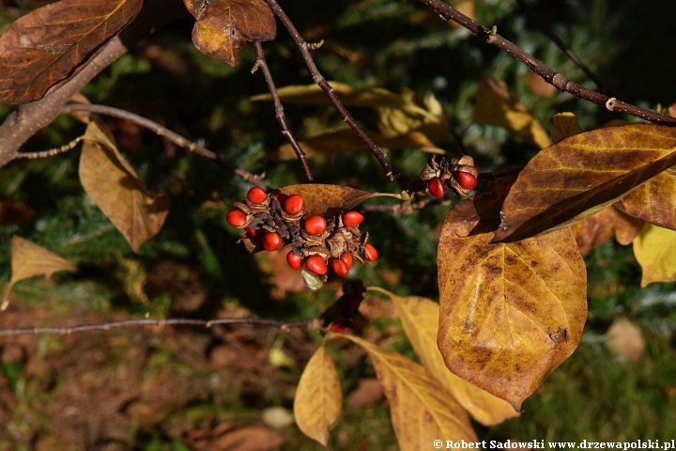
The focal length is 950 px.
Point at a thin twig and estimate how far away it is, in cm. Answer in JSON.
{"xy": [166, 135], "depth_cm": 49.3}
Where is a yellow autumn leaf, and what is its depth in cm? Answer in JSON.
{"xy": [434, 362], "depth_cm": 50.6}
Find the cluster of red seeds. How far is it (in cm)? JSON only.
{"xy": [302, 236], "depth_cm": 39.1}
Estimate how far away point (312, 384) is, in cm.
51.2
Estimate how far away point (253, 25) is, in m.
0.375
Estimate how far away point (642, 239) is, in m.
0.470
